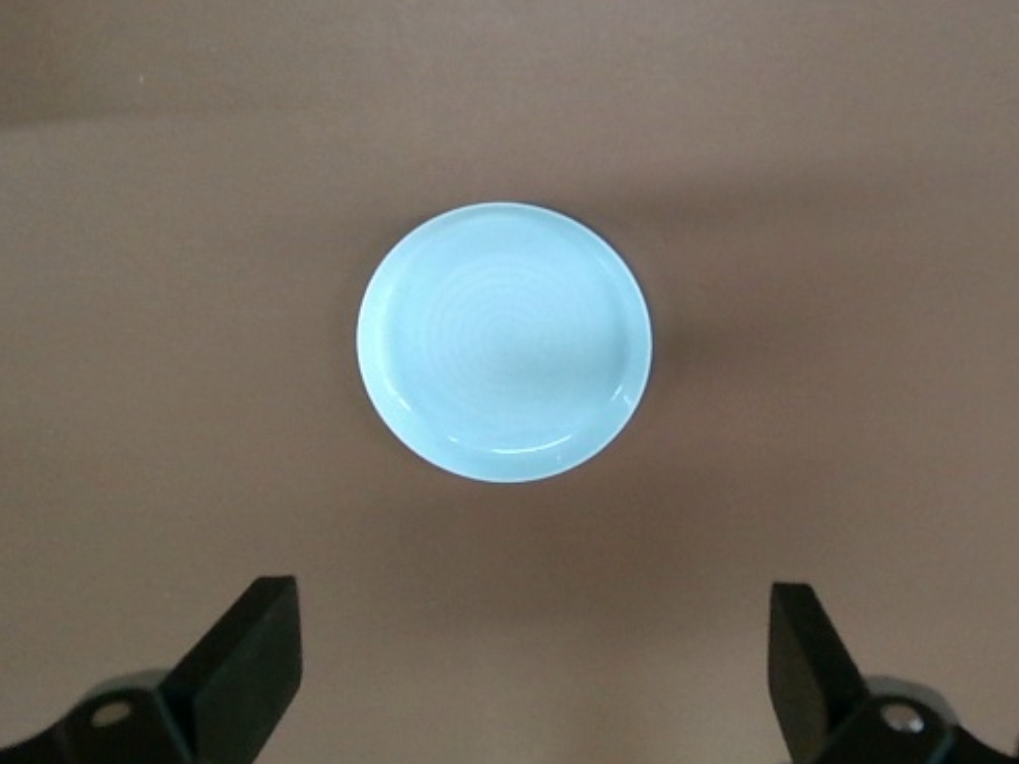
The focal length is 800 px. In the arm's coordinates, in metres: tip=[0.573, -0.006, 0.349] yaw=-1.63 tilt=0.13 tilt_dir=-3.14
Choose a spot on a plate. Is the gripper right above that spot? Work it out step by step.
Plate: pixel (504, 319)
Spot straight below the gripper: (567, 273)
Error right in the picture ≈ -0.041 m
Error up in the picture ≈ -0.029 m
Picture right, in the arm's axes = (cos(yaw), sin(yaw)) = (cos(-1.63), sin(-1.63)) = (-0.059, -0.998)
Picture up, in the arm's axes = (-sin(yaw), cos(yaw)) = (0.998, -0.059)
Move = error right × picture right + error up × picture up = -0.041 × (-0.059, -0.998) + (-0.029) × (0.998, -0.059) = (-0.027, 0.043) m
Goal = tip + move = (0.573, -0.006) + (-0.027, 0.043) = (0.546, 0.037) m
Length of the move = √((-0.027)² + 0.043²) = 0.051 m
Lined up (within 0.02 m)? 0.051 ≥ 0.02, so no
